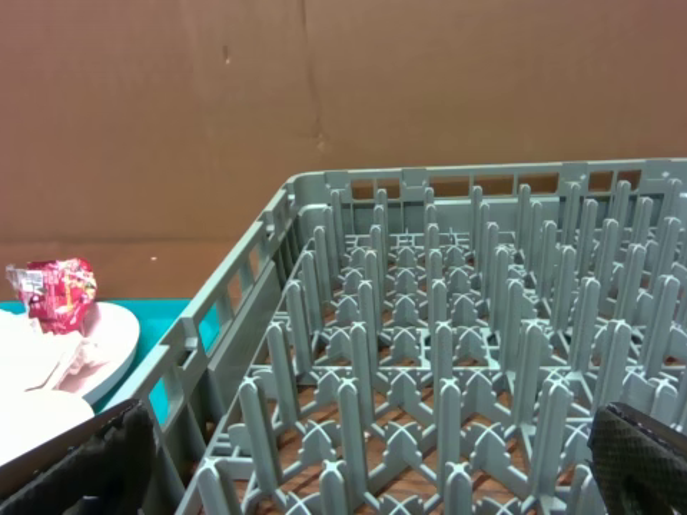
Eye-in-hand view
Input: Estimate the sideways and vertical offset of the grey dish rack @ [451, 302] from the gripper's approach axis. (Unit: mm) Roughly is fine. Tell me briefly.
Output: Move 76 millimeters to the right and 162 millimeters down.
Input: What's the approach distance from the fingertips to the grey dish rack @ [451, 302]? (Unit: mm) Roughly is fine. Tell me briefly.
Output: 328 millimeters forward.
